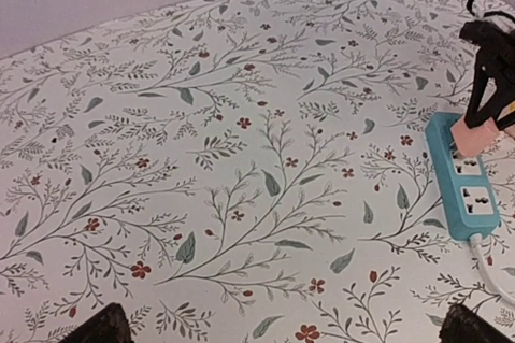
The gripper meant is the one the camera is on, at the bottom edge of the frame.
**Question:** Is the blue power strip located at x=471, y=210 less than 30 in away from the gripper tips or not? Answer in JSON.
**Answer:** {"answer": true}

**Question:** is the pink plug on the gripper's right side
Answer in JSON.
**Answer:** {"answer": true}

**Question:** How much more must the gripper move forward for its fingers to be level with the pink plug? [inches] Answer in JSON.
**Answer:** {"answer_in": 10.1}

